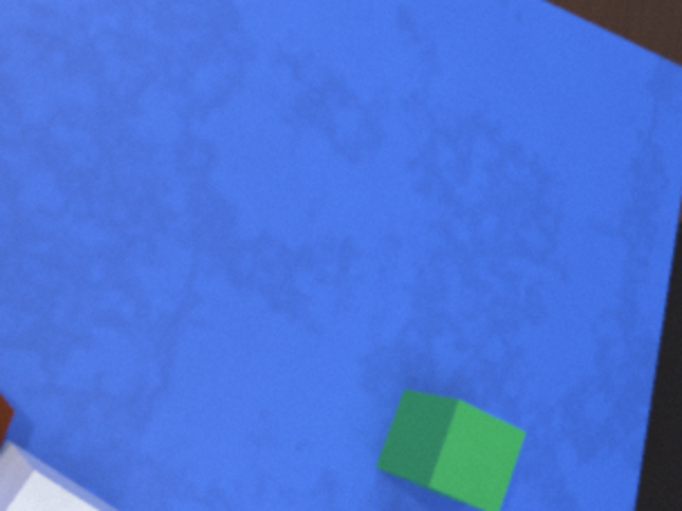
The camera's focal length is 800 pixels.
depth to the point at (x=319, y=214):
281 millimeters.
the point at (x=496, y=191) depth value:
324 millimeters.
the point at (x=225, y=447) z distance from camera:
258 millimeters.
